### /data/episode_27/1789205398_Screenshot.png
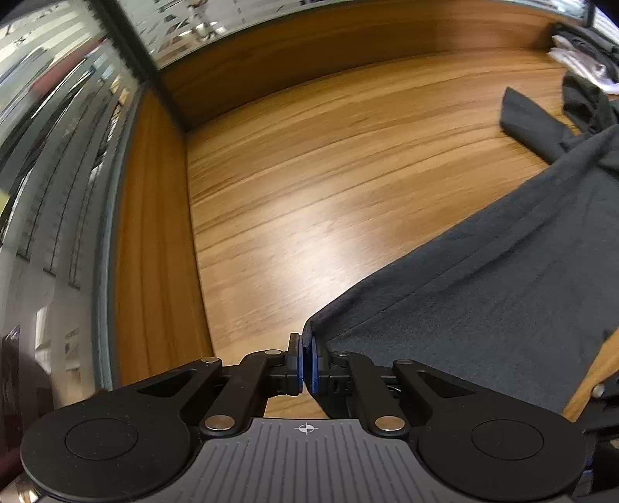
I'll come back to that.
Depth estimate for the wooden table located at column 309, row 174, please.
Roughly 309 mm
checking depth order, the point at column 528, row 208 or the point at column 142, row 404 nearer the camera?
The point at column 142, row 404
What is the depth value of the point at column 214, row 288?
Roughly 274 mm
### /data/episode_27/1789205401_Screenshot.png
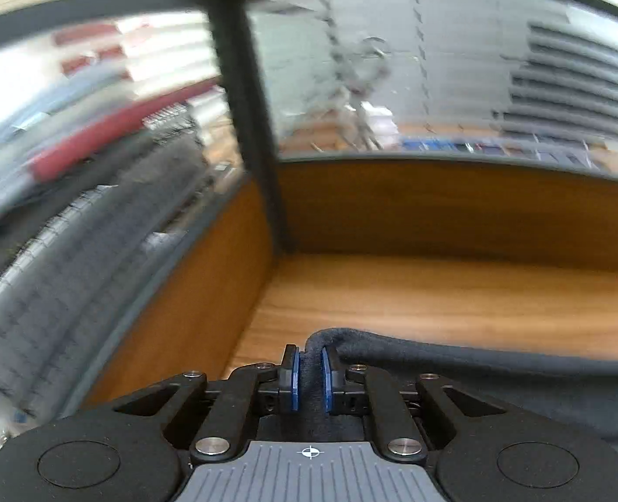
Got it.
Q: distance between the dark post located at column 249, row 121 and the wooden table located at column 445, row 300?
Roughly 271 mm
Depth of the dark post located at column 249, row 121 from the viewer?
Roughly 319 mm
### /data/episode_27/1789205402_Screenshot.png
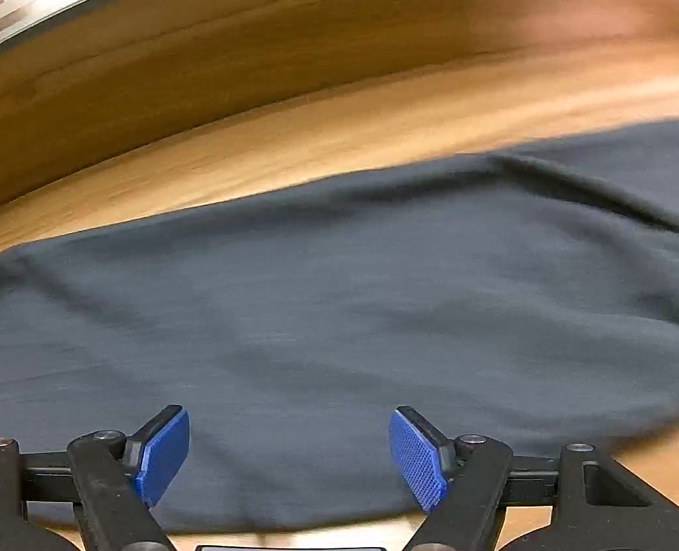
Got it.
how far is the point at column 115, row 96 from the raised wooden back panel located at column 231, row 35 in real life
Roughly 102 mm
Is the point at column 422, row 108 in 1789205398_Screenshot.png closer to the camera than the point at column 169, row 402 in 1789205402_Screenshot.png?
No
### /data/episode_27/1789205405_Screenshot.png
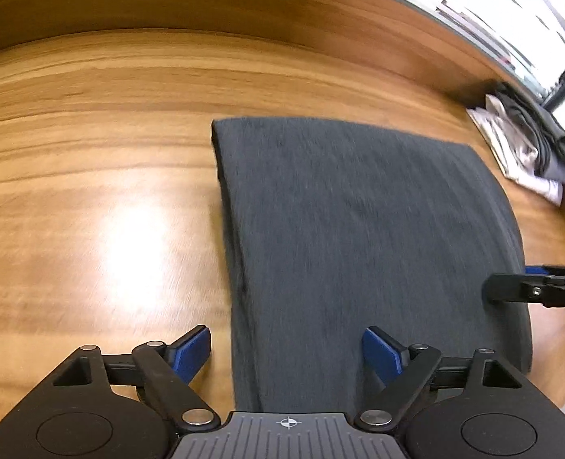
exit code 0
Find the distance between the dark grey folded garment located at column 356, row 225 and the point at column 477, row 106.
Roughly 614 mm
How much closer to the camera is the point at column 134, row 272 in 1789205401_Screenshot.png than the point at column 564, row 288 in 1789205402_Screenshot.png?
60 mm
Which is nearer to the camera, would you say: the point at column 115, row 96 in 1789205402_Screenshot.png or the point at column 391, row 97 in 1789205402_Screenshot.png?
The point at column 115, row 96 in 1789205402_Screenshot.png
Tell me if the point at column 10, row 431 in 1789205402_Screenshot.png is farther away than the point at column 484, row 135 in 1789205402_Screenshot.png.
No
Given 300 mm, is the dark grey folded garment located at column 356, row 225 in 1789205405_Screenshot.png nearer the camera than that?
Yes
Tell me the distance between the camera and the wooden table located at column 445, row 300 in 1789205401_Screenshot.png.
Roughly 306 mm
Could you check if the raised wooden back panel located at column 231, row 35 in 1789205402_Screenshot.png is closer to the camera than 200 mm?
No
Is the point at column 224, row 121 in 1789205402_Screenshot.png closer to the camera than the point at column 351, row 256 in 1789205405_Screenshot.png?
No
